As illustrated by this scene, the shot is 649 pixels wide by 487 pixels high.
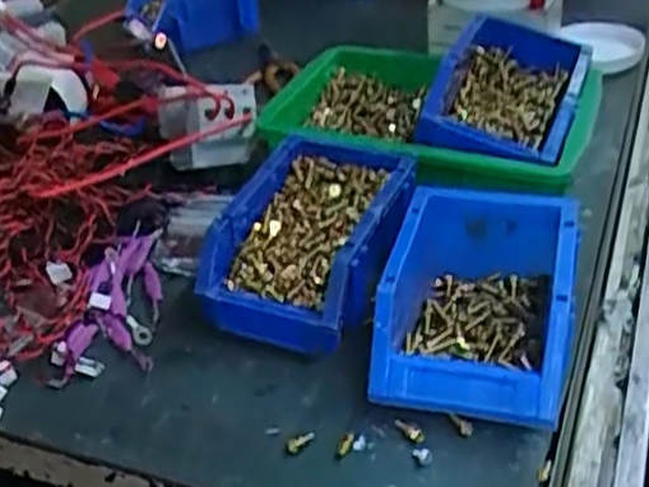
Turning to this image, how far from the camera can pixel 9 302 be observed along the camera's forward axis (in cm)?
61.2

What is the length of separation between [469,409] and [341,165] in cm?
21.4

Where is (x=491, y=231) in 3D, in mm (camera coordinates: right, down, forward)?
(110, -8, 579)

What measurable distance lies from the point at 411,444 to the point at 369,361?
53 mm

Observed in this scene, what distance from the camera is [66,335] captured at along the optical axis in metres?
0.58

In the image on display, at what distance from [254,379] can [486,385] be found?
14.8cm

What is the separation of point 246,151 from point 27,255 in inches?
7.40

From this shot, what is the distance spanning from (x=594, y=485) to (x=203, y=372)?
0.25 metres

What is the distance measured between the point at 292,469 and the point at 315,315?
0.10 m

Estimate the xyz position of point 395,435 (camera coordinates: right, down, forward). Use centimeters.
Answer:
(4.1, 11.2, 50.8)

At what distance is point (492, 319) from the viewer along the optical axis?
561mm

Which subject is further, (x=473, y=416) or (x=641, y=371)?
(x=641, y=371)

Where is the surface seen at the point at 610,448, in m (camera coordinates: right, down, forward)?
(0.173, 0.124, 0.532)

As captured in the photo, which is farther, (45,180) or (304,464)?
(45,180)

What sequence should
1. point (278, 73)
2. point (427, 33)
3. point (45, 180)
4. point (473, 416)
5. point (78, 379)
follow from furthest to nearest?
point (278, 73) > point (427, 33) > point (45, 180) > point (78, 379) > point (473, 416)

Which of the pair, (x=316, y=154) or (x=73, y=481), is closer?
(x=73, y=481)

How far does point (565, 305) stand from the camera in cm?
49.4

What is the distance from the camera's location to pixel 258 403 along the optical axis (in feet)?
1.75

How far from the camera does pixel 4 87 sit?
71.2 centimetres

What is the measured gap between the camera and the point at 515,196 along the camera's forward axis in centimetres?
57.2

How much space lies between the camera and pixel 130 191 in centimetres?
64.9

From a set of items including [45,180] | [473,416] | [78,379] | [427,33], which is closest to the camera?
[473,416]

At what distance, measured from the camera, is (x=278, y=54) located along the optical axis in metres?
0.89
